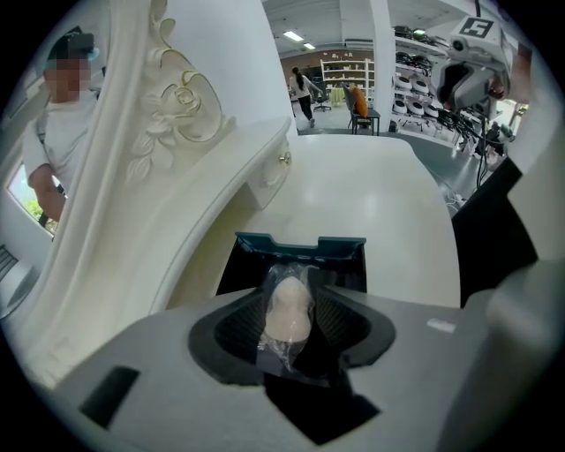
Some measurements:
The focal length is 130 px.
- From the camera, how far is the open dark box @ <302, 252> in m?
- roughly 0.145 m
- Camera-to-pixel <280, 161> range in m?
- roughly 0.230 m
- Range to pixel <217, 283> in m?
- roughly 0.175 m
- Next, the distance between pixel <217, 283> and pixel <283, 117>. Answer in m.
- roughly 0.336 m
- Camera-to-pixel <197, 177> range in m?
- roughly 0.165 m
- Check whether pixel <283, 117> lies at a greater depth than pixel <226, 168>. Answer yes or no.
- yes
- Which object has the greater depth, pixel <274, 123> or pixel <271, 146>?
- pixel <274, 123>
